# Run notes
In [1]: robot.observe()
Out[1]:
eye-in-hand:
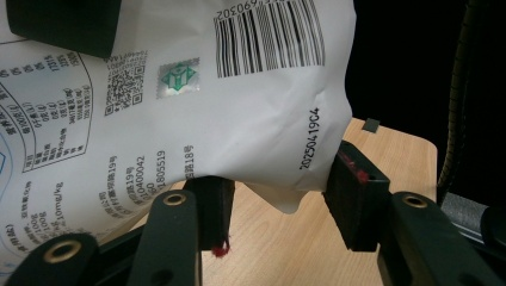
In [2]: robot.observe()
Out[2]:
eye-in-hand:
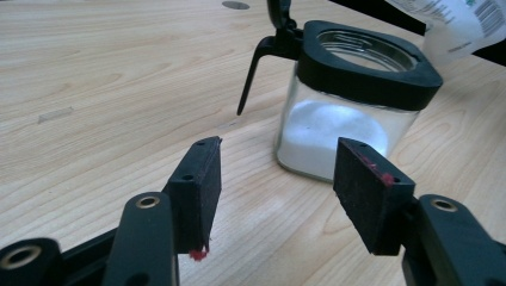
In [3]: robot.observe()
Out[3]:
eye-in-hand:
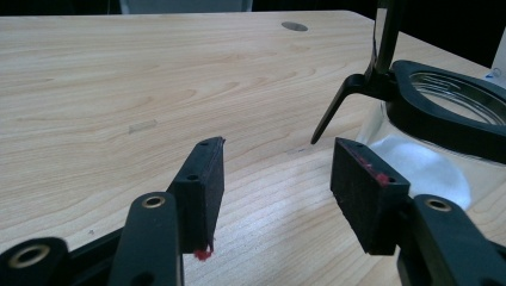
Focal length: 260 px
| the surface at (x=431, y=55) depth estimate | 18 inches |
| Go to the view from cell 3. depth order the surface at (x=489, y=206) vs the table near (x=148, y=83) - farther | the table near (x=148, y=83) |
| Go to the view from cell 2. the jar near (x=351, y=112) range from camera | 5 inches |
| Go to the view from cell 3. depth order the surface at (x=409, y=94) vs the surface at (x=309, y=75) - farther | the surface at (x=309, y=75) |
